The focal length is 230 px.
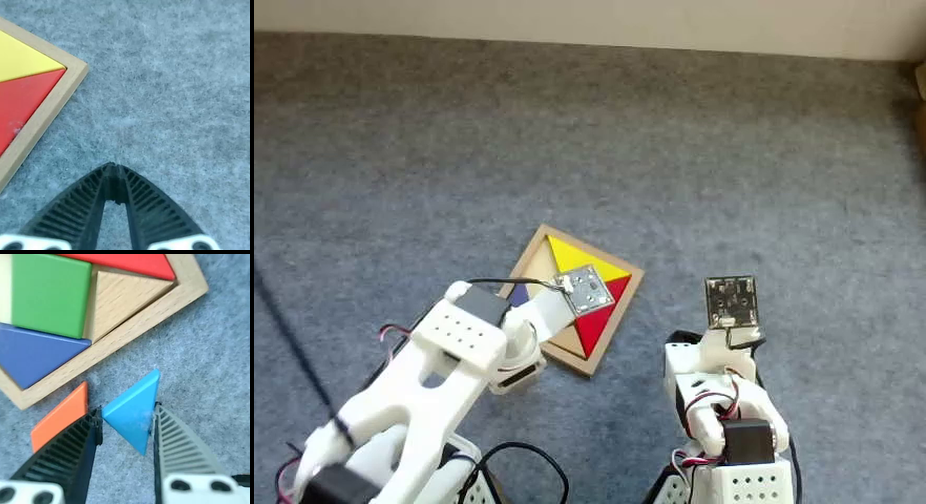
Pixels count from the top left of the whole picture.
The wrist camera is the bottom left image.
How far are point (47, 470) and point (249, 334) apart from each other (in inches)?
4.62

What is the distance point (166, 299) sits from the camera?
11.2 centimetres

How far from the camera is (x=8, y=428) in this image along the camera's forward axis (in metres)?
0.152

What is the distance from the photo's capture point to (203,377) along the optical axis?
13.7cm

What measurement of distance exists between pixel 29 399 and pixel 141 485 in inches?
3.87

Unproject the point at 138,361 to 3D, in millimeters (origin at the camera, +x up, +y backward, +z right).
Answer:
(10, -133, 8)

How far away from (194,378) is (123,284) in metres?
0.066

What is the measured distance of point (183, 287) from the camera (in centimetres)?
11.0

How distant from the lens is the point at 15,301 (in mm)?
112

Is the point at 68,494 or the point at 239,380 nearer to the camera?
the point at 68,494

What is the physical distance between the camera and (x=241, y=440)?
0.153 meters

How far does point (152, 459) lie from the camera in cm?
15.8

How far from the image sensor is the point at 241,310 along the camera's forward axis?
0.400 ft

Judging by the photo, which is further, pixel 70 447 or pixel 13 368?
pixel 13 368

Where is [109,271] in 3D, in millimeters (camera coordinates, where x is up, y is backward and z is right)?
(50, -109, -7)

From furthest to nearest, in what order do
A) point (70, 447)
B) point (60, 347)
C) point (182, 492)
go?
point (60, 347) > point (70, 447) > point (182, 492)

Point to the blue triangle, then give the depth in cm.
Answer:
[130, 413], 12.0 cm
